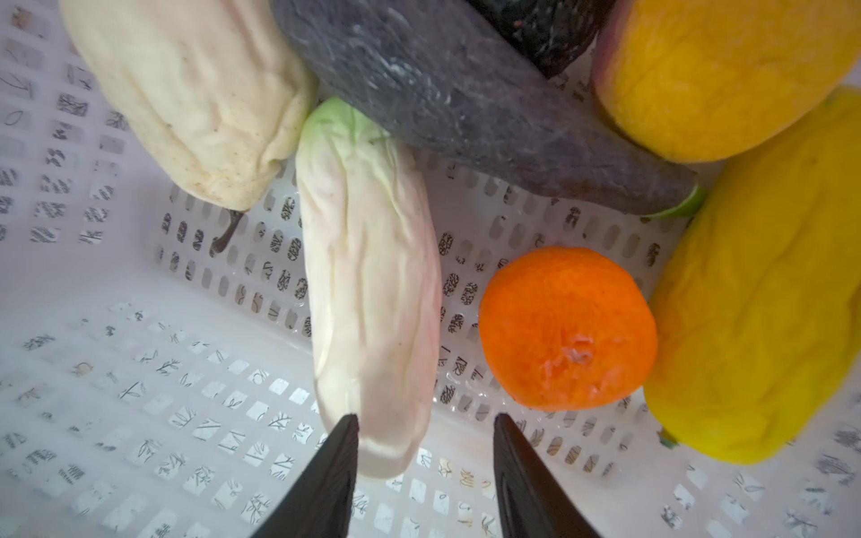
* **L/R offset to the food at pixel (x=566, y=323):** right 46mm
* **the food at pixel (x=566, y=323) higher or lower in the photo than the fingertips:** higher
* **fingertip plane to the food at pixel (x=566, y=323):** 15mm
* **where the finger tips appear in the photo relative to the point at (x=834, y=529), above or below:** above
